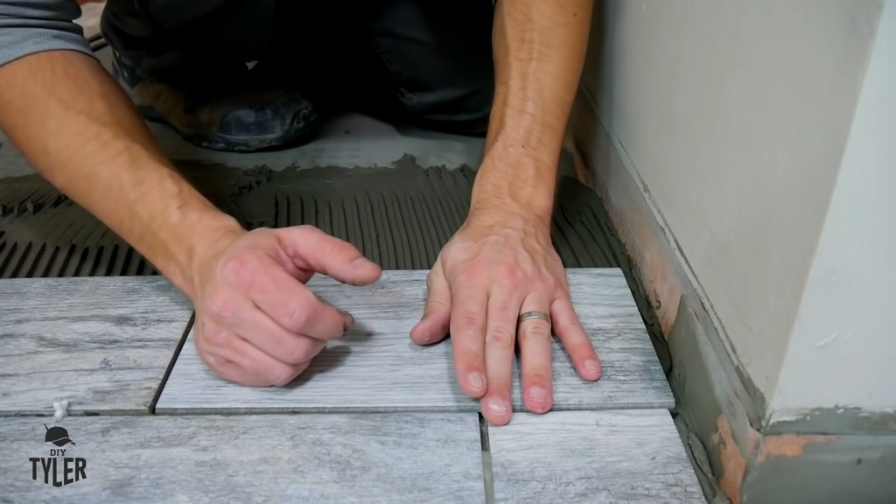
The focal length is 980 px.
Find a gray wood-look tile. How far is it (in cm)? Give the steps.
Location: (428, 368)
Edges: (171, 375), (647, 344)
Apparent size = √((647 - 171)² + (375 - 344)²) = 477 px
True size ≈ 37.1 cm
Distance = focal length · true size / apparent size = 980 · 37.1 / 477 = 76.2 cm
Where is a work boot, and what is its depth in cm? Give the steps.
Location: (221, 112)
Edges: (114, 76), (314, 130)
Apparent size = √((314 - 114)² + (130 - 76)²) = 207 px
True size ≈ 25.9 cm
Distance = focal length · true size / apparent size = 980 · 25.9 / 207 = 122.6 cm
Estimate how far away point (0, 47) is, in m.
0.808
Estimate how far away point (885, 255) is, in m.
0.590
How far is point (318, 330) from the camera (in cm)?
70.0
